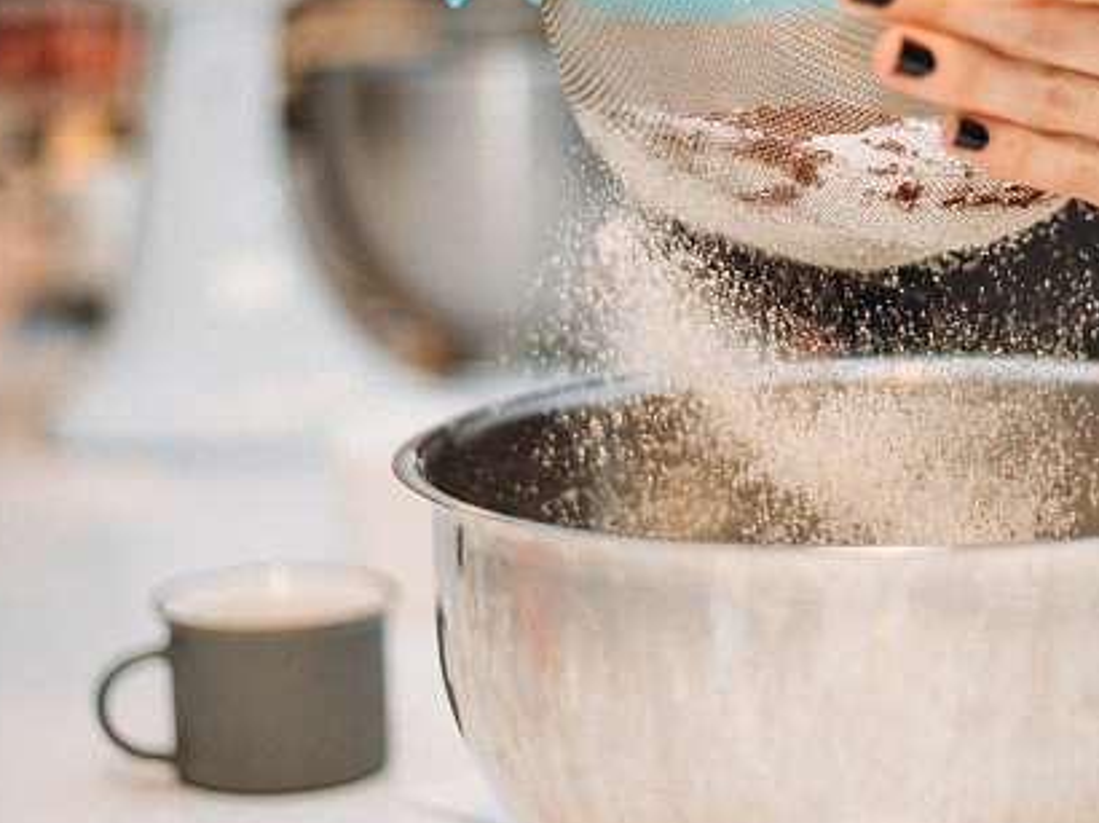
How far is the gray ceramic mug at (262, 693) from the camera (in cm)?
67.4
